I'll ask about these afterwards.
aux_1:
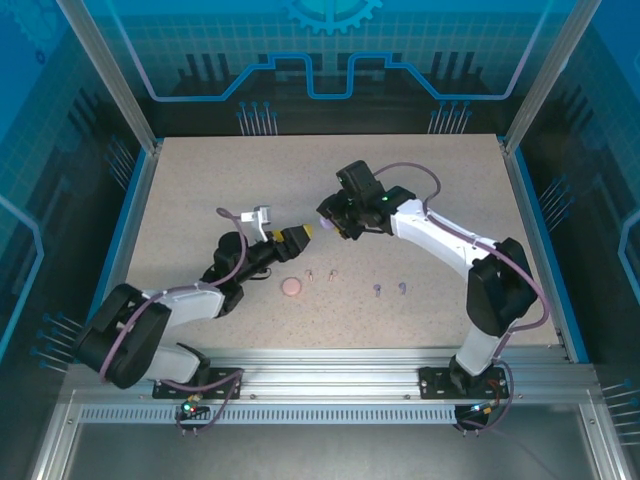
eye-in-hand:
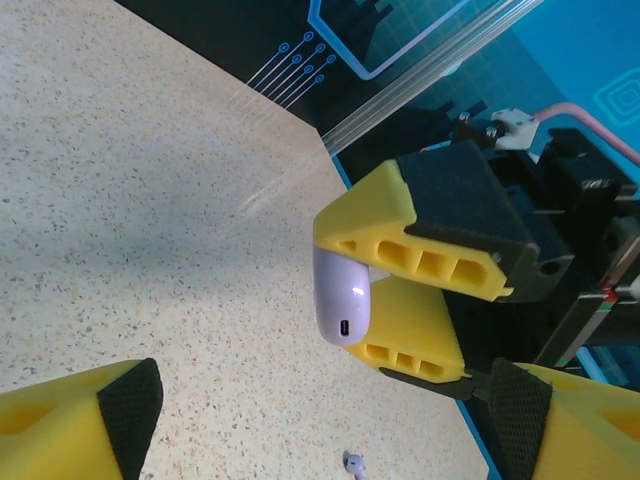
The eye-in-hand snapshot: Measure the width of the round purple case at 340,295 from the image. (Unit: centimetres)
2.0
